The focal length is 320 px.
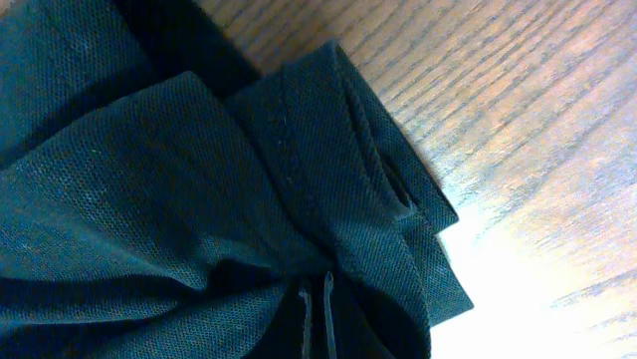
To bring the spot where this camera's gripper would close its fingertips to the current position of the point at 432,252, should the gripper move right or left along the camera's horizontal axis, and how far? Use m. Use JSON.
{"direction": "right", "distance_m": 0.042}

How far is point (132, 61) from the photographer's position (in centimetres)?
9.3

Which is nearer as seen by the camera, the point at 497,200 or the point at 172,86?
the point at 172,86

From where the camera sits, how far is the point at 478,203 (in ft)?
0.40

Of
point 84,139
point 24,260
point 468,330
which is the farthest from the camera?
point 468,330

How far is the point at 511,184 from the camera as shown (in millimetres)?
120

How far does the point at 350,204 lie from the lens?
0.313 ft

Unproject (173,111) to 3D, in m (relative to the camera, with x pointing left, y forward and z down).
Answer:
(0.041, 0.092, -0.019)

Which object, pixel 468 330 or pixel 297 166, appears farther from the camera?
pixel 468 330

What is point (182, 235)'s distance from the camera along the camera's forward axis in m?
0.10

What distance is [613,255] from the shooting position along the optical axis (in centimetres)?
13.3

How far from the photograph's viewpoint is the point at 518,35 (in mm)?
101

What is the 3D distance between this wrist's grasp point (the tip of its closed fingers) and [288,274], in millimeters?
18

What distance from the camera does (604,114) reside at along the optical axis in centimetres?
11.1

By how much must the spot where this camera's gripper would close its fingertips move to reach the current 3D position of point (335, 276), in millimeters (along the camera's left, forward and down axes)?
(-7, 10, -3)

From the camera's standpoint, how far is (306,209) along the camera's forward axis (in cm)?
9.9

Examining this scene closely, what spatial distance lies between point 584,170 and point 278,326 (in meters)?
0.12

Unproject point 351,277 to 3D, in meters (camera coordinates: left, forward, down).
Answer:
(-0.011, 0.101, 0.031)

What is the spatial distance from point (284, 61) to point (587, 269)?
0.494 feet

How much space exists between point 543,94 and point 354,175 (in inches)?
2.84

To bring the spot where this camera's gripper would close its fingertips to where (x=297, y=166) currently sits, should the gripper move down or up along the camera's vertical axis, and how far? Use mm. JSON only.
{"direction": "up", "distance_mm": 38}

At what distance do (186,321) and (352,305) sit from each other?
72 mm

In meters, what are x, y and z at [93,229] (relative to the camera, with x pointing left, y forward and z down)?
(0.065, 0.094, 0.015)

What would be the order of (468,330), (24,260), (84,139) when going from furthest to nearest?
(468,330) → (24,260) → (84,139)

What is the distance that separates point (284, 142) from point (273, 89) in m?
0.02

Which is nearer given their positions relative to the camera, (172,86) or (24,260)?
(172,86)

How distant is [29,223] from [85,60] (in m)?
0.06
